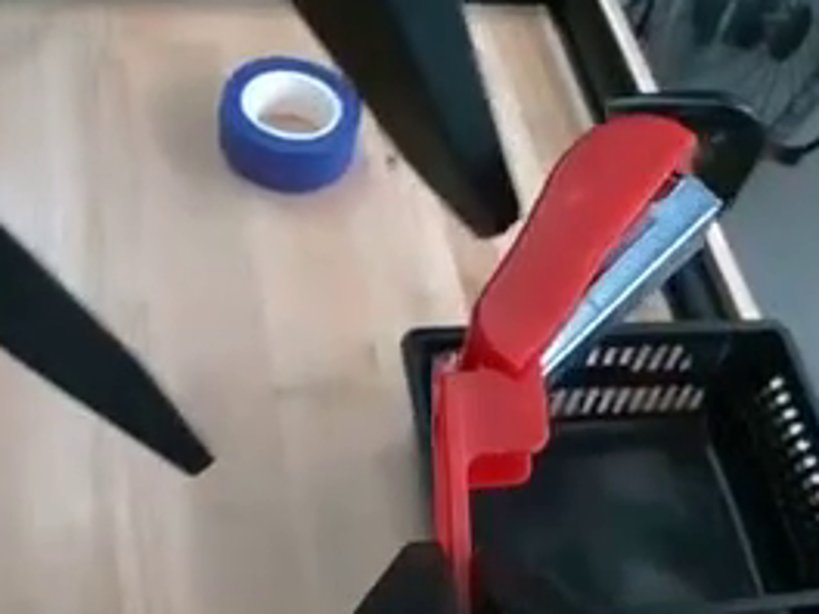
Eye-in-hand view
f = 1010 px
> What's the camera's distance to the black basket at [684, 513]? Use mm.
The depth is 395 mm.
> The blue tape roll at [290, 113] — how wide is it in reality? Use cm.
The blue tape roll at [290, 113]: about 6.1 cm.
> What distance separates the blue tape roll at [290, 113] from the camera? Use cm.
It's roughly 45.6 cm from the lens.
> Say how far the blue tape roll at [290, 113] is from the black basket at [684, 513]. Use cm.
24.6 cm
